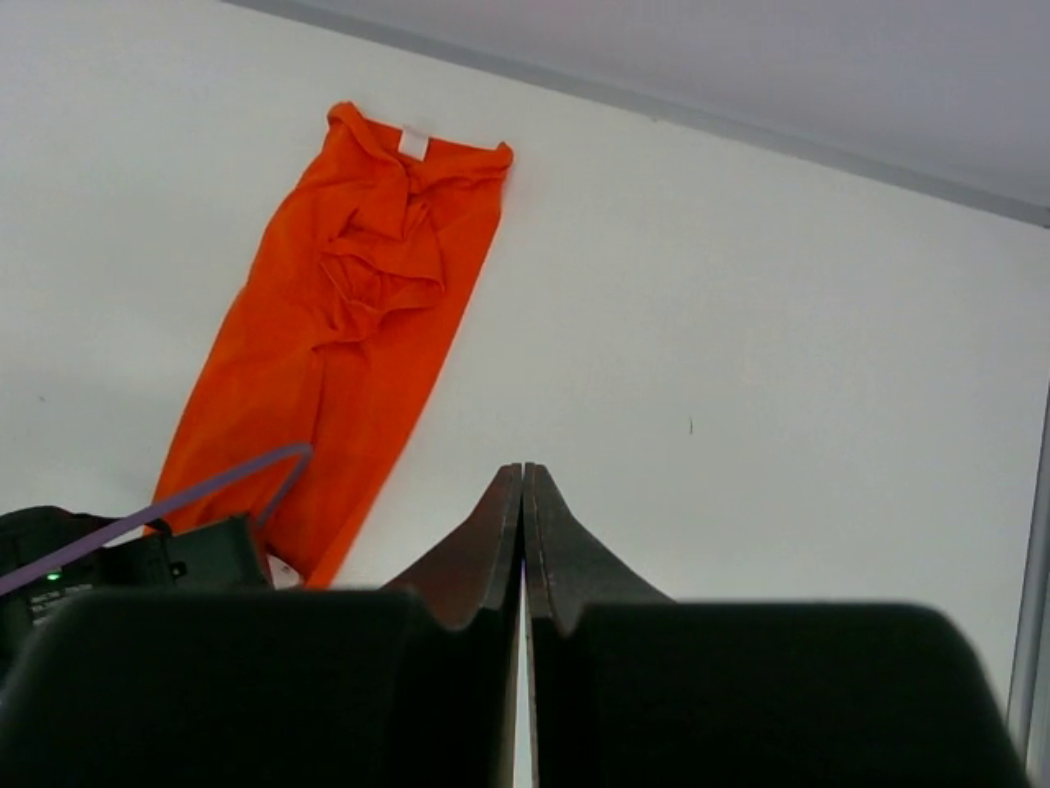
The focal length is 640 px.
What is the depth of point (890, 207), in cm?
67.6
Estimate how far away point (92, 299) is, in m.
0.587
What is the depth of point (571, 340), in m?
0.612
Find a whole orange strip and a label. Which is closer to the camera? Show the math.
Whole orange strip: pixel (353, 329), depth ~ 57.8 cm
Label: pixel (414, 146), depth ~ 64.7 cm
Compare the depths: 57.8 < 64.7
Answer: whole orange strip
